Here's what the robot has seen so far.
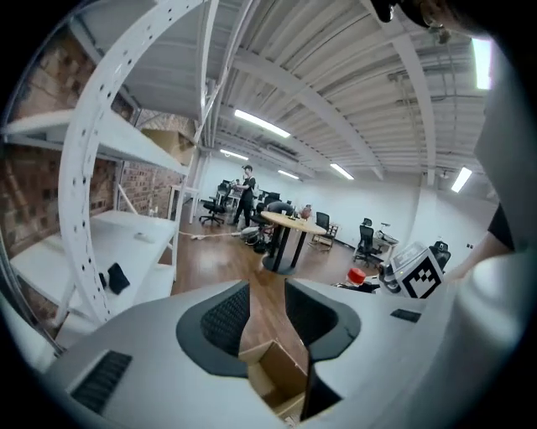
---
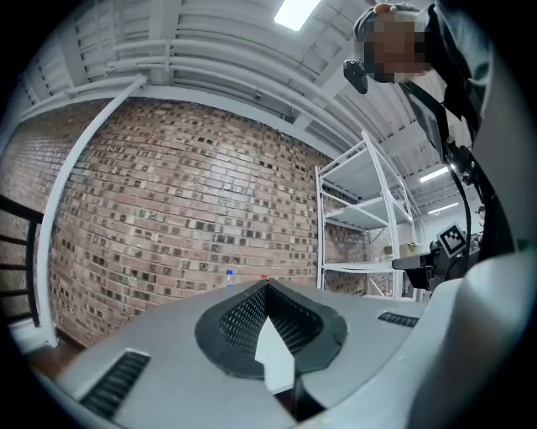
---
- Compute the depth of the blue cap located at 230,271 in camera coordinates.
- 0.57 m
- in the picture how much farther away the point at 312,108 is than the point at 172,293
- 0.57 m
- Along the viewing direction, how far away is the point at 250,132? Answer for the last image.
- 1.12 m
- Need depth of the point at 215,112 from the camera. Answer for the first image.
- 2.30 m
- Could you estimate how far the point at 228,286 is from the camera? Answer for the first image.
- 0.09 m
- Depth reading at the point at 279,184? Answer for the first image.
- 5.26 m
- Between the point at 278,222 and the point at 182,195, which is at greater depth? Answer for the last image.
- the point at 278,222
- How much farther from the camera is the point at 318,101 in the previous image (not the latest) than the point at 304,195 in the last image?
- 0.50 m
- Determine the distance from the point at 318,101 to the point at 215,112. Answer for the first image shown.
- 2.17 m
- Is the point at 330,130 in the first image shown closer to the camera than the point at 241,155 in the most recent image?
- no
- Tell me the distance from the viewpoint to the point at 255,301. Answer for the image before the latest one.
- 1.07 m
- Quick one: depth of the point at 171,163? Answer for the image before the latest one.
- 0.44 m
